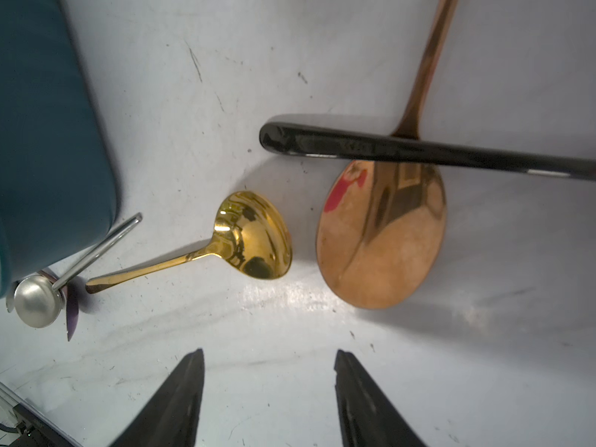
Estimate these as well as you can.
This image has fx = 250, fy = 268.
<question>Pixel x=116, y=287 — depth in centimeters?</question>
<answer>18.1 cm</answer>
<question>Depth ordering question: pixel x=153, y=303 in front of pixel x=537, y=298 relative to the camera? Answer yes or no.</question>
<answer>no</answer>
<question>Quick check: how far is pixel x=116, y=287 from pixel x=537, y=298 in centimeters?</question>
<answer>23.8 cm</answer>
<question>Is pixel x=315, y=395 or is pixel x=340, y=214 the farther one from the camera?</question>
<answer>pixel x=315, y=395</answer>
